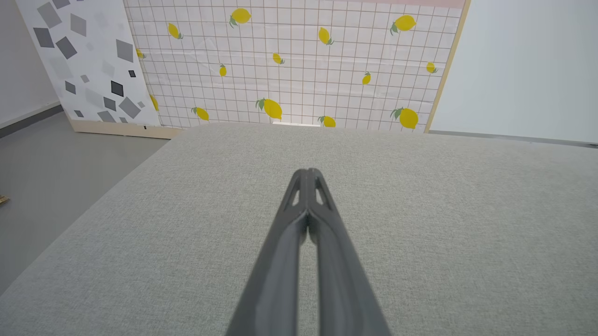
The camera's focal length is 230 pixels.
Camera distance of point (509, 30)?
~91.4 cm.
Camera distance of the table at (187, 212)?
~30.1 cm.
Camera distance of point (503, 286)?
~21.5 cm.
Camera distance of point (44, 159)?
~108.9 cm.
Camera distance of point (479, 246)?
~24.9 cm.
Camera distance of point (225, 250)?
~25.2 cm.
Can you measure point (509, 30) to the table at (187, 212)?
~135.2 cm.
What's the range from the camera to point (91, 266)?
~24.1 cm.
